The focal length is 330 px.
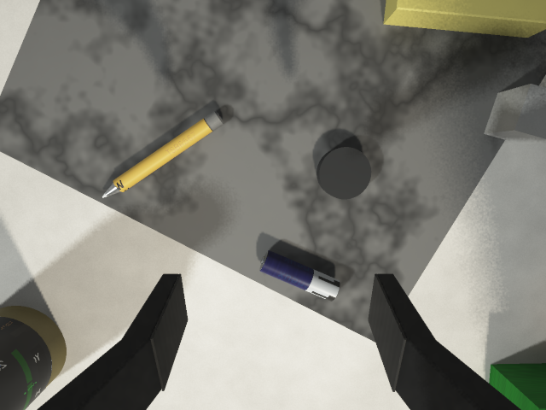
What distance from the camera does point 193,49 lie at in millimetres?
193

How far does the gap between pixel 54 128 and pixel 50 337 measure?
5.18 inches

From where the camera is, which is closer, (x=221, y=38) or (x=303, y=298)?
(x=221, y=38)

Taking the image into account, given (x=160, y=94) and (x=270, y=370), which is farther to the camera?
(x=270, y=370)

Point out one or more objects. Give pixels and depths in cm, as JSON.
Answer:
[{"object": "battery", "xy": [299, 276], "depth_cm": 20.0}, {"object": "block", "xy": [519, 115], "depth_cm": 17.8}, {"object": "pen", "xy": [165, 154], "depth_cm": 19.3}, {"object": "cap", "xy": [344, 172], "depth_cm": 19.4}]

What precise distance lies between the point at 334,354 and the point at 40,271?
0.664 feet

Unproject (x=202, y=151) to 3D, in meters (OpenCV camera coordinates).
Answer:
(-0.044, -0.033, 0.202)

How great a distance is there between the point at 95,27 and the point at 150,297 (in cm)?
17.5

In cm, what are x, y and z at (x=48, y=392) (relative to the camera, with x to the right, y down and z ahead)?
(-15.4, 12.8, 22.3)

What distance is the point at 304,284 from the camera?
0.201 meters

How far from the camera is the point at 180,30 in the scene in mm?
192

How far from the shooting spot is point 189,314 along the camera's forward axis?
0.711ft

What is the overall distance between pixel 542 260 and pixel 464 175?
0.264 feet

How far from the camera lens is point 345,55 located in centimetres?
19.6

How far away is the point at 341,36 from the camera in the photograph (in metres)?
0.194

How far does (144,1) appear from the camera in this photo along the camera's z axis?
18.9 centimetres

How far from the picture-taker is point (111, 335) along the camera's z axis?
0.218m
